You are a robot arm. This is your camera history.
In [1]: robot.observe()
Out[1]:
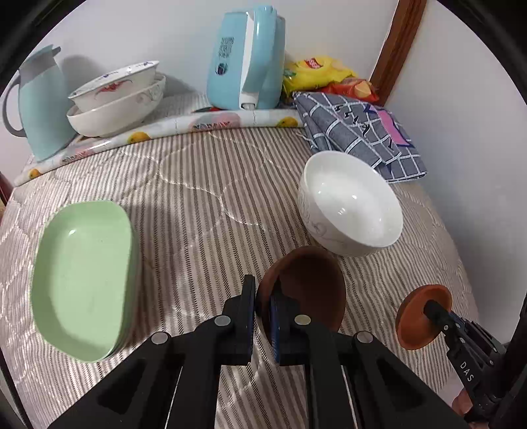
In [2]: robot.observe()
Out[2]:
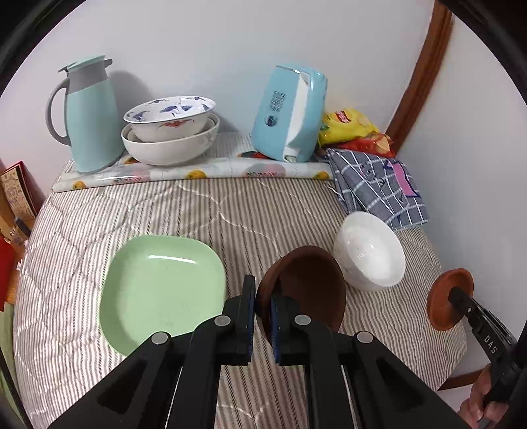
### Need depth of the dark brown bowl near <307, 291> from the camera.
approx. 137 mm

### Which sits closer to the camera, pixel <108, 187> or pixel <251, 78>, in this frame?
pixel <108, 187>

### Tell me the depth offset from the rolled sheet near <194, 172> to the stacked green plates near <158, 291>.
approx. -120 mm

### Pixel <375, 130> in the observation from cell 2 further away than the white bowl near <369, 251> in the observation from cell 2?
yes

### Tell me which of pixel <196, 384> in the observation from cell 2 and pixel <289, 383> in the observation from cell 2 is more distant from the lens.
pixel <289, 383> in the observation from cell 2

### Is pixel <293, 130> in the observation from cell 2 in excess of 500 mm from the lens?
no

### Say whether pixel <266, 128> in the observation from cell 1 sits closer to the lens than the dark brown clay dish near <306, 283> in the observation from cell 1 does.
no

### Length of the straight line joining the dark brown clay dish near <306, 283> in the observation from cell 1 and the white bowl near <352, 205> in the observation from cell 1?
approx. 139 mm

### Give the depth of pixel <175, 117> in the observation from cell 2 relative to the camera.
approx. 374 mm

